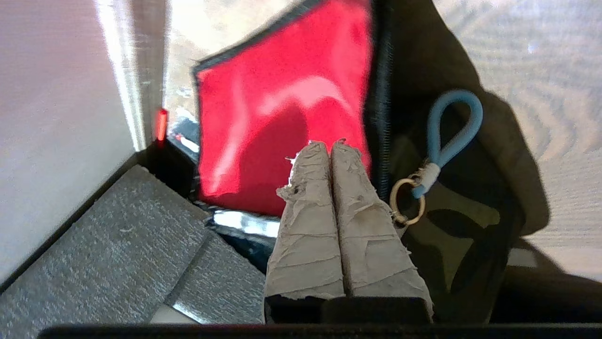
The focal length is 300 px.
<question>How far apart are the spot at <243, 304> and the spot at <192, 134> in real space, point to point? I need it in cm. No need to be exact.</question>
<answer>Best guess: 44 centimetres.</answer>
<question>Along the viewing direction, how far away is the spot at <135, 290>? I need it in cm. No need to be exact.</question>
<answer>Maybe 65 centimetres.</answer>
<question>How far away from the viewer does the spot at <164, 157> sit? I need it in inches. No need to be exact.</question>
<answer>It's roughly 31 inches from the lens.</answer>
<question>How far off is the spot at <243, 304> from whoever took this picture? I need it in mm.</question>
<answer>Roughly 763 millimetres.</answer>
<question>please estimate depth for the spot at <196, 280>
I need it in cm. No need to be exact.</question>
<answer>73 centimetres from the camera.</answer>
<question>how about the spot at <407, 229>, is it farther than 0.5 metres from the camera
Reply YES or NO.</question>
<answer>NO</answer>
